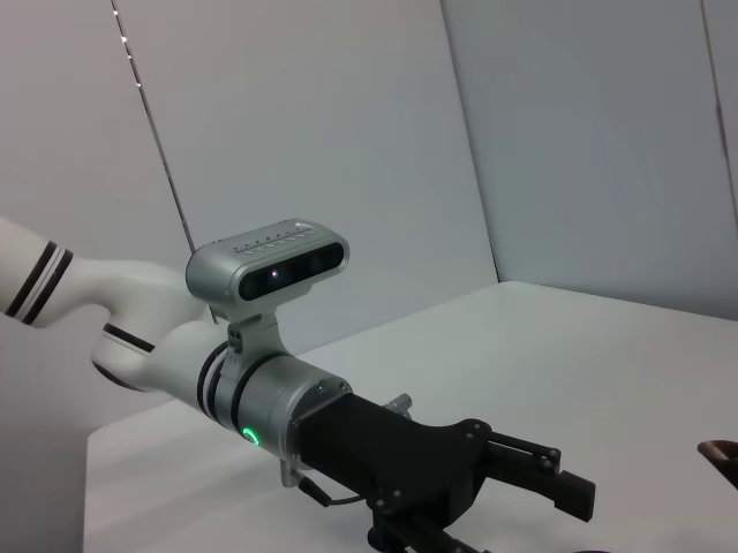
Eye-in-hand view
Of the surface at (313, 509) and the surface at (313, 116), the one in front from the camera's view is the surface at (313, 509).
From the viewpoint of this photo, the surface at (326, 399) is 16.2 inches away.
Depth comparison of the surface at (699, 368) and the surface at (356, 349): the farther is the surface at (356, 349).
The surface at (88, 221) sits 30.9 inches from the camera.
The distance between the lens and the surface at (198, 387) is 17.9 inches.
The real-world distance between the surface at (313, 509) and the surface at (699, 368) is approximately 13.3 inches.
